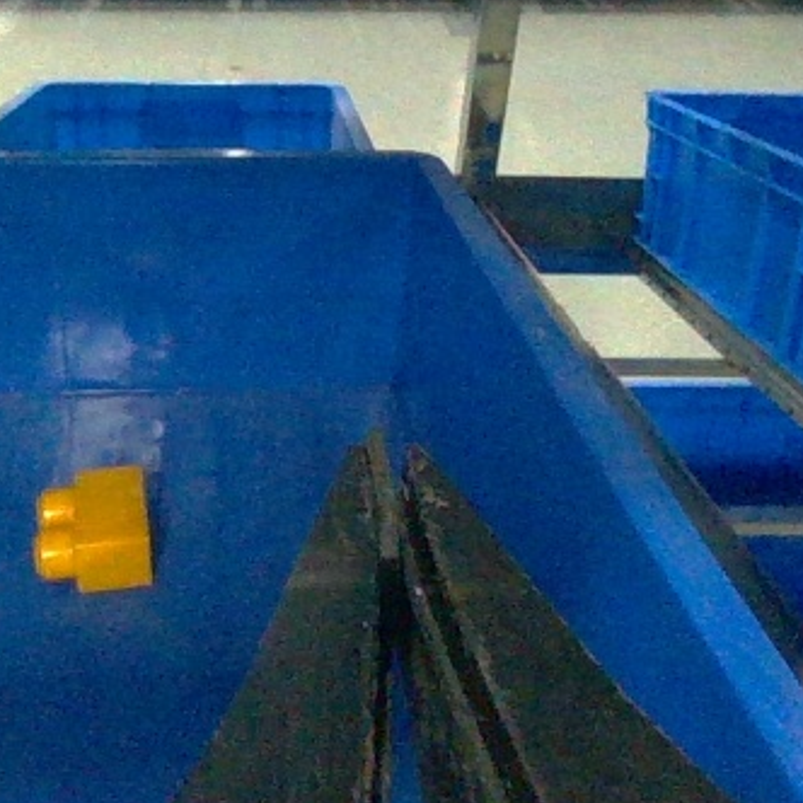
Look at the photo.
Which edge of the photo, left or right, is the orange-yellow block located at <95, 535> farther from? Answer: right
If this photo were flipped horizontally, which side would the orange-yellow block located at <95, 535> be on, right or left? Answer: right
